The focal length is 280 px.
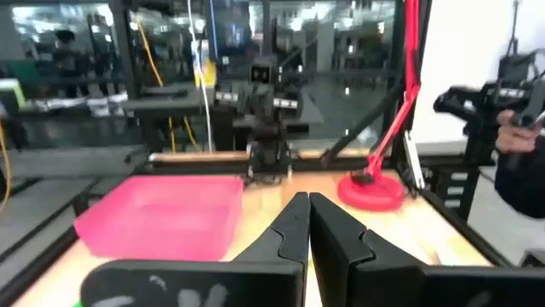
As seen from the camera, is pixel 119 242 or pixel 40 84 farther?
pixel 40 84

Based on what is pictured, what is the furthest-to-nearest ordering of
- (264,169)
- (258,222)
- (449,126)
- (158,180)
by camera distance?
(449,126) → (264,169) → (158,180) → (258,222)

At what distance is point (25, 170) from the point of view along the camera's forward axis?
2.83 m

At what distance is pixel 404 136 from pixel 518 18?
297.5cm

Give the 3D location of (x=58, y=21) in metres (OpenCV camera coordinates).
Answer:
(-2.264, -1.392, 2.967)

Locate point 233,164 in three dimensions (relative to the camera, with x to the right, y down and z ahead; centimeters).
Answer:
(-11.1, 3.1, 80.3)

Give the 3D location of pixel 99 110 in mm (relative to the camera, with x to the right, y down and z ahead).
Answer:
(-1137, -280, 1834)

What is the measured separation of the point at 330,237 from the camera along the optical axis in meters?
0.07

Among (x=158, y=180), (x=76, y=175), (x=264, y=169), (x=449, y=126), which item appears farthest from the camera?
(x=449, y=126)

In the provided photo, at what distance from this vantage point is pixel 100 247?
1.495 ft

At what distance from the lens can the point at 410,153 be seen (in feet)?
2.31

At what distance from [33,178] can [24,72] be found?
125.1cm

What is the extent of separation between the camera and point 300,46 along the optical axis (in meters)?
3.19

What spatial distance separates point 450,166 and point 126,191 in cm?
82.5

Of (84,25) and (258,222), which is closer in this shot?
(258,222)

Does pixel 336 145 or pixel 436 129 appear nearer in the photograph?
pixel 336 145

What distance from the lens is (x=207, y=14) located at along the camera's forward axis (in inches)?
36.00

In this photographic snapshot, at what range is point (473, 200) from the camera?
0.80 meters

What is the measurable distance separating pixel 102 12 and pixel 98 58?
0.47 meters

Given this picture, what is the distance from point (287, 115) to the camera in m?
0.60

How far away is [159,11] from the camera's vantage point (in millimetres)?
1082

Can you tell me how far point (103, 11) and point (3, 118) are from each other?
175.7cm

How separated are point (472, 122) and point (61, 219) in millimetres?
2464
